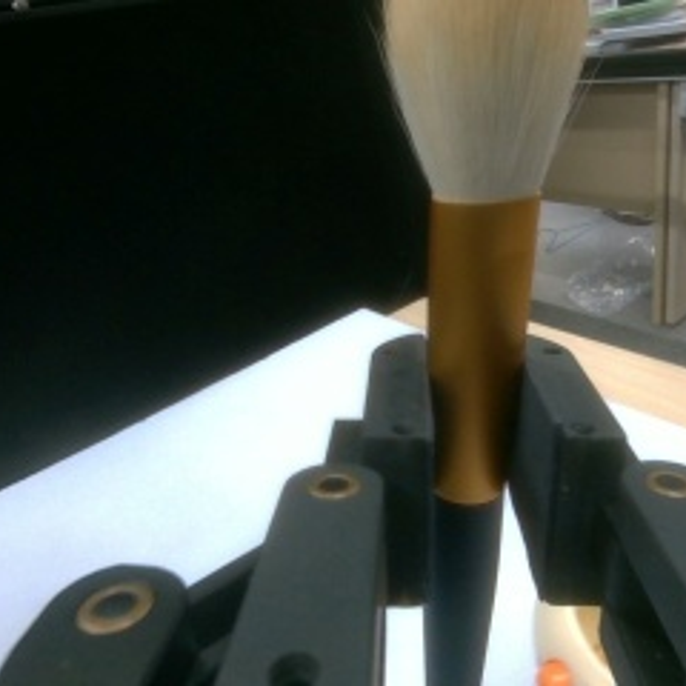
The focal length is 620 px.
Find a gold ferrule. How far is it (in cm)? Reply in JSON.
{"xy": [481, 235], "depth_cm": 8.4}
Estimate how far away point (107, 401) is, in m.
0.762
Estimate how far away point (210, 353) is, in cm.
87.4
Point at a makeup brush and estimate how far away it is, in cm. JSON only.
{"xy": [473, 130], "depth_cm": 7.9}
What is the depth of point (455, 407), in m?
0.094
